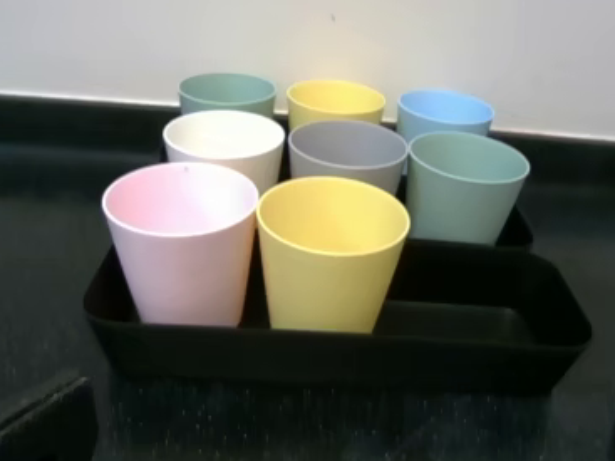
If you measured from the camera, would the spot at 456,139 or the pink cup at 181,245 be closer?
pink cup at 181,245
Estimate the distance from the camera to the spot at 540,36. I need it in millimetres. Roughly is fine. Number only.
449
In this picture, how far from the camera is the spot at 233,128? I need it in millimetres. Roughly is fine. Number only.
377
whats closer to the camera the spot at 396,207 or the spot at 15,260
spot at 396,207
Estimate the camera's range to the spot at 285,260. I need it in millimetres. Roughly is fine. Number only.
248
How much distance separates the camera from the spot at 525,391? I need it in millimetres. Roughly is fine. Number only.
282
